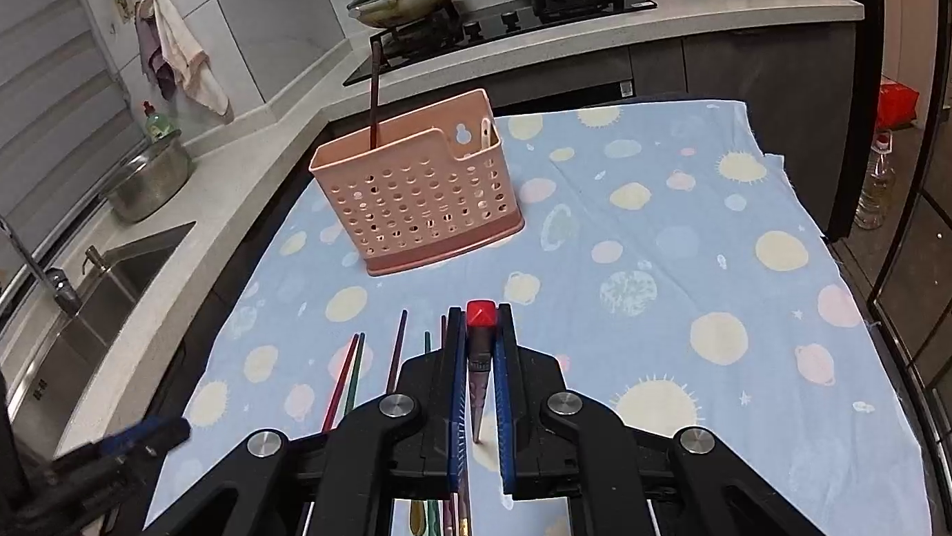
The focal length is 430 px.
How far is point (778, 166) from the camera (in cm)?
42.0
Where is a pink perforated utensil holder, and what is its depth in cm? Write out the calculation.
Location: (430, 196)
Endpoints: (337, 216), (504, 158)
Span in the image = sqrt((504 - 337)^2 + (216 - 158)^2) = 177 px
Real span ≈ 18.0 cm
Depth = focal length * real span / span in the image = 430 * 18.0 / 177 = 43.7 cm
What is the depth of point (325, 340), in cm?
41.1
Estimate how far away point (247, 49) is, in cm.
85.5
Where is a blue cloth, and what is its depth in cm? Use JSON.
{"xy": [668, 264], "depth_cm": 36.3}
